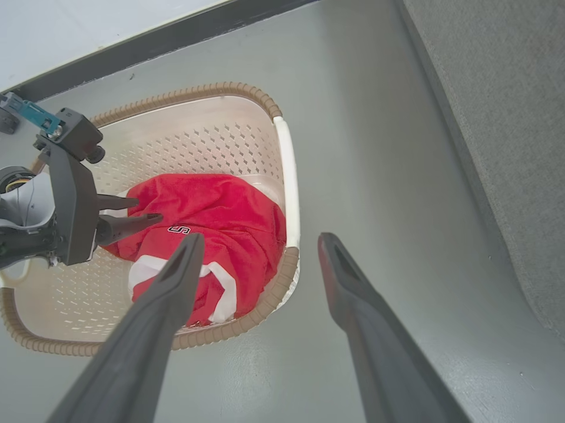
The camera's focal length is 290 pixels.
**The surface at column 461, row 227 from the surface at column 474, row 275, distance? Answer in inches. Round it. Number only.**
2

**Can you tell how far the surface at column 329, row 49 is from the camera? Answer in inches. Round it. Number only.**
18

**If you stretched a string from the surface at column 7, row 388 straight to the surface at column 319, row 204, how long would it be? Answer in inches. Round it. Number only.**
22

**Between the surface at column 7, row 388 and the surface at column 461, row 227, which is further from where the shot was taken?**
surface at column 7, row 388

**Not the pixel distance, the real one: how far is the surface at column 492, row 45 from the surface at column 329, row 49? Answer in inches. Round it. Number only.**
12

